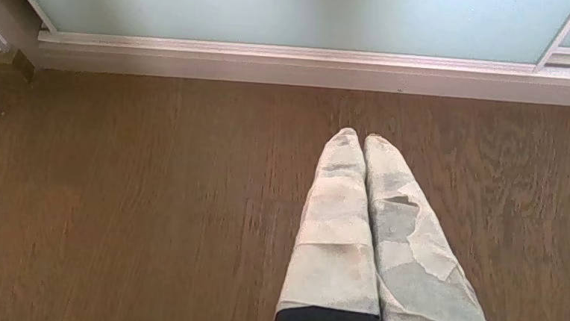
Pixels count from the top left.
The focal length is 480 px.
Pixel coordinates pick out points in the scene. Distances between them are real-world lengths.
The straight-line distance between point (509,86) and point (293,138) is 383 millimeters.
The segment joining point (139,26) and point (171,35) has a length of 51 millimeters.
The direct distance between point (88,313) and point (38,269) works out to 108 millimeters.
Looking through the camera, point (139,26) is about 793 millimeters away.
